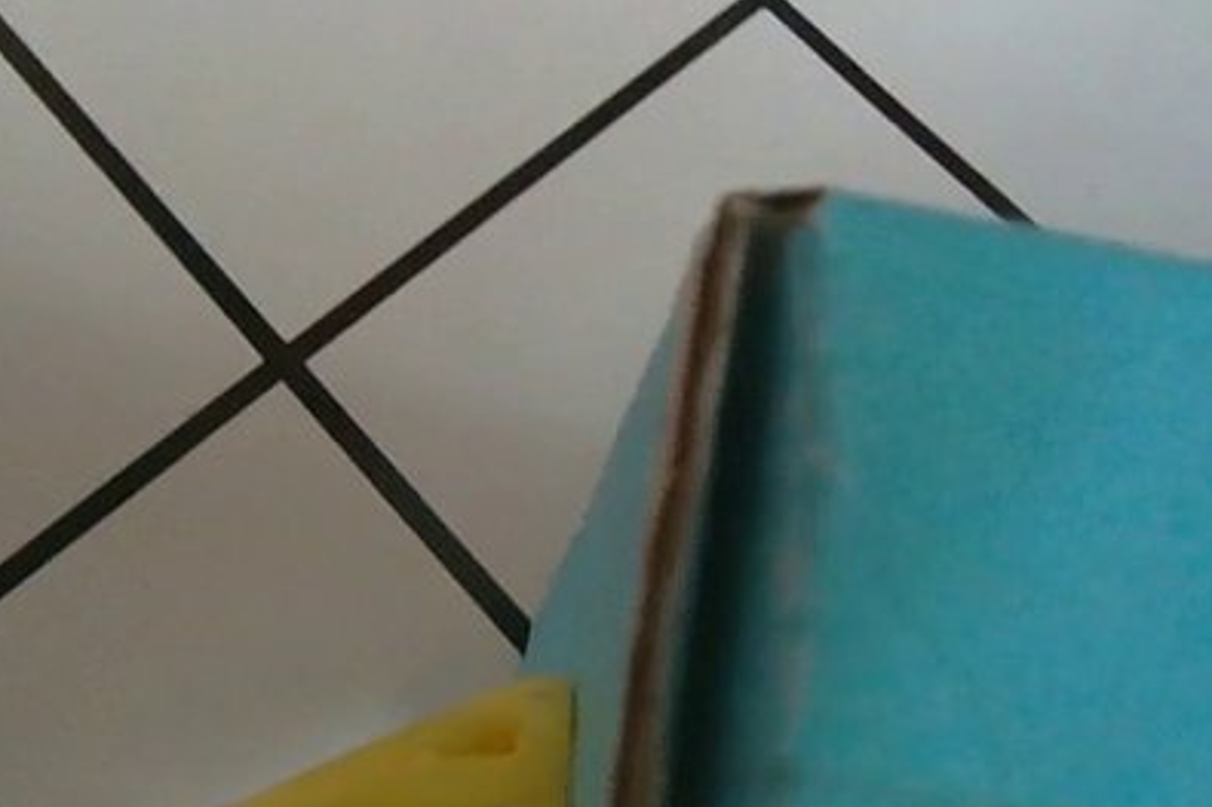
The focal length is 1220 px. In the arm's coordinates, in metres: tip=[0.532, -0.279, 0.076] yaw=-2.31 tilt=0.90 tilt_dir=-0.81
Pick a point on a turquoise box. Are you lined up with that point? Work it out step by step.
Turquoise box: at (1041, 618)
Going straight down, the gripper lands at: (531, 791)
Gap right in the picture ≈ 0.020 m
Gap up in the picture ≈ 0.002 m
Picture right, in the arm's axes = (cos(yaw), sin(yaw)) = (cos(-2.31), sin(-2.31)) = (-0.674, -0.739)
Picture up, in the arm's axes = (-sin(yaw), cos(yaw)) = (0.739, -0.674)
Move = gap right × picture right + gap up × picture up = 0.020 × (-0.674, -0.739) + 0.002 × (0.739, -0.674) = (-0.012, -0.016) m
Target = tip + move = (0.532, -0.279) + (-0.012, -0.016) = (0.520, -0.295) m
Distance to move = √((-0.012)² + (-0.016)²) = 0.02000 m
Lined up (within 0.02 m)? 0.02000 ≥ 0.02, so no
